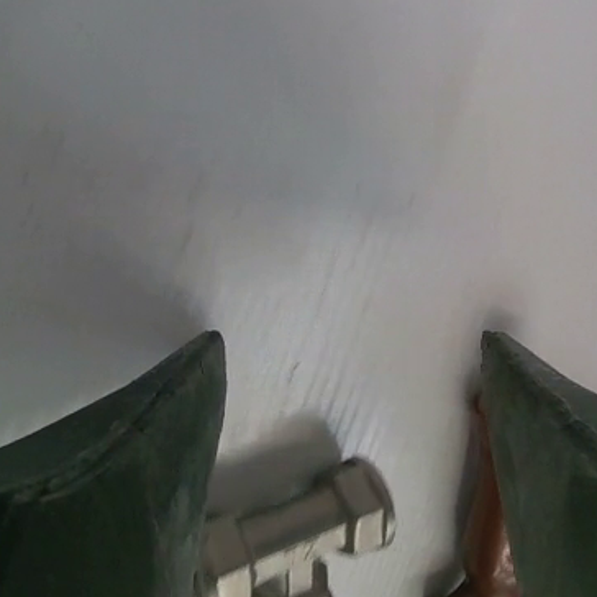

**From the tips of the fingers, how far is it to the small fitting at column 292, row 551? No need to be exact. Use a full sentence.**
The small fitting at column 292, row 551 is located 5 cm from the end effector's fingertips.

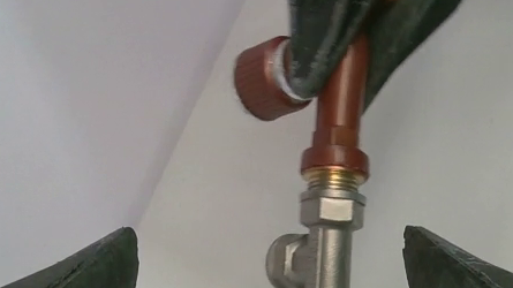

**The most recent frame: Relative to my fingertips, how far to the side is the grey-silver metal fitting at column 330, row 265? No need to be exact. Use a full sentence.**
The TCP must translate sideways to align with the grey-silver metal fitting at column 330, row 265, by 2 cm to the right.

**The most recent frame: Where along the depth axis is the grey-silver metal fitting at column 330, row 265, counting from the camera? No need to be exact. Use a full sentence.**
The scene depth at the grey-silver metal fitting at column 330, row 265 is 15 cm.

